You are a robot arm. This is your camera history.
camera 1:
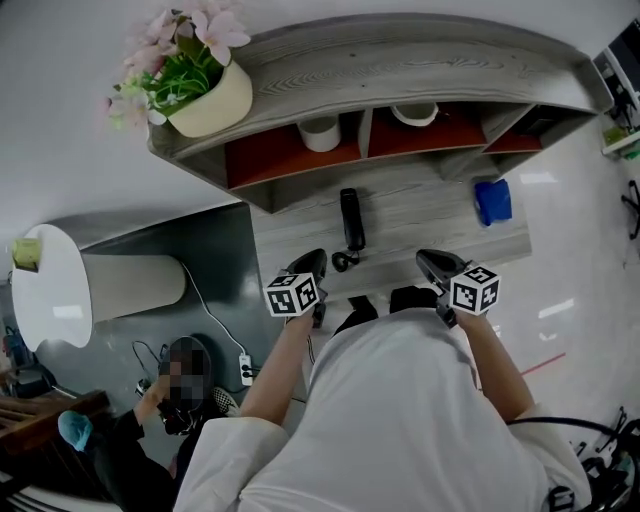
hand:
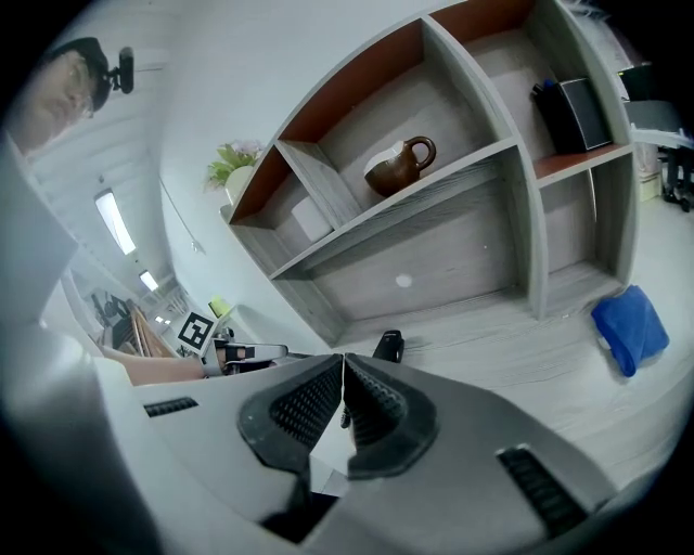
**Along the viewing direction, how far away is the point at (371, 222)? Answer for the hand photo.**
0.379 m

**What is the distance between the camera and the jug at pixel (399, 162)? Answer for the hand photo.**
0.225 m

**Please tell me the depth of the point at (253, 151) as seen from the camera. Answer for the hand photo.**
0.365 m

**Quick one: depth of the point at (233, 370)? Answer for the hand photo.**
0.210 m

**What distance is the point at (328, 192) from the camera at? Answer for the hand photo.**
0.297 m

